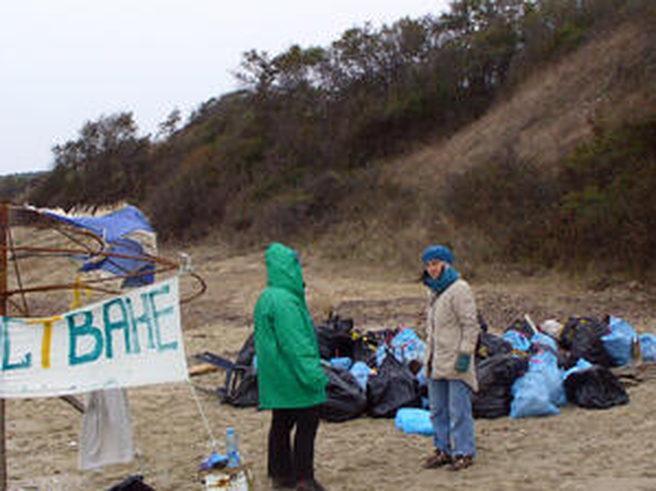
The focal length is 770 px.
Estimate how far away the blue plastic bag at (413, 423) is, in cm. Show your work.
Edge pixels: (394, 421), (431, 421)
True size: about 35.6 cm
Size in pixels = 431 - 394 = 37 px
Depth = focal length * true size / size in pixels = 770 * 35.6 / 37 = 740.9 cm
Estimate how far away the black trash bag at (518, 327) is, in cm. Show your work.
Edge pixels: (508, 326), (534, 333)
True size: about 34.4 cm
Size in pixels = sqrt((534 - 508)^2 + (333 - 326)^2) = 27 px
Depth = focal length * true size / size in pixels = 770 * 34.4 / 27 = 981.0 cm
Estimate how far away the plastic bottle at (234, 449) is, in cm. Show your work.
Edge pixels: (229, 427), (235, 467)
True size: about 25.3 cm
Size in pixels = sqrt((235 - 229)^2 + (467 - 427)^2) = 40 px
Depth = focal length * true size / size in pixels = 770 * 25.3 / 40 = 487.0 cm
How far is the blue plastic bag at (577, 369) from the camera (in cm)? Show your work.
Edge pixels: (562, 378), (593, 364)
True size: about 35.1 cm
Size in pixels = sqrt((593 - 562)^2 + (378 - 364)^2) = 34 px
Depth = focal length * true size / size in pixels = 770 * 35.1 / 34 = 794.9 cm
